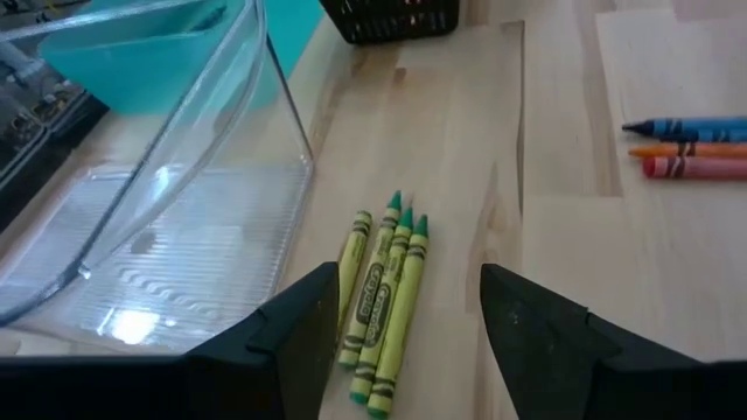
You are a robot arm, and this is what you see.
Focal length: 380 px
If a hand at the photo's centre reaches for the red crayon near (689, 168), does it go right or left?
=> Right
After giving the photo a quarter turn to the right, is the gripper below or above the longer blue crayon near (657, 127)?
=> Above
